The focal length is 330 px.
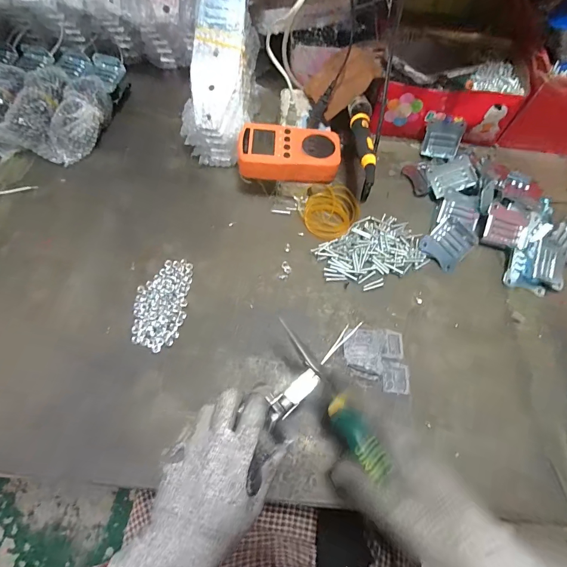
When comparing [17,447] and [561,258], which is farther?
[561,258]

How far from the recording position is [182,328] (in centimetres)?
38.4

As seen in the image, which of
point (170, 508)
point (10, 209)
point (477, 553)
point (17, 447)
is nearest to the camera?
point (477, 553)

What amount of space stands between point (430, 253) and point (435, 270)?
2.4cm

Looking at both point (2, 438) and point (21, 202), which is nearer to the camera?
point (2, 438)

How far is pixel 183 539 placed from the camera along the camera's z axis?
25.4 centimetres

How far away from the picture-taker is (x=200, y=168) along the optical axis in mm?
477

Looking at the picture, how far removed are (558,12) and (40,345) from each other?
2.449ft

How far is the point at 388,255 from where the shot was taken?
427 millimetres

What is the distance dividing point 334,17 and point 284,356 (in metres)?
0.49

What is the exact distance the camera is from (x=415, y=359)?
38.2 cm

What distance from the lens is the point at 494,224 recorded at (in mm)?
436

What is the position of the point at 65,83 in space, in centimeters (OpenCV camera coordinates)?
(-30.7, -28.2, 47.2)

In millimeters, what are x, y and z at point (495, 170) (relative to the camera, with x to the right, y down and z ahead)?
(328, -175, 517)

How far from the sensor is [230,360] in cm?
37.3

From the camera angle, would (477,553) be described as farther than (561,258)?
No

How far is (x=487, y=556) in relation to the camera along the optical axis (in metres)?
0.22

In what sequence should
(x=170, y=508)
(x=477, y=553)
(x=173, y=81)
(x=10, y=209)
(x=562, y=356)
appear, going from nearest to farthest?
(x=477, y=553) → (x=170, y=508) → (x=562, y=356) → (x=10, y=209) → (x=173, y=81)

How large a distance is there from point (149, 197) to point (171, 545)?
378 millimetres

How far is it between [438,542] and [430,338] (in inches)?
8.30

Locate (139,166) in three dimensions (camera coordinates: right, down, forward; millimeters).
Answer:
(-200, -163, 464)

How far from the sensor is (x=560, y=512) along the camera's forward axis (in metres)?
0.32

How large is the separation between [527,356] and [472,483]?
16.0 centimetres
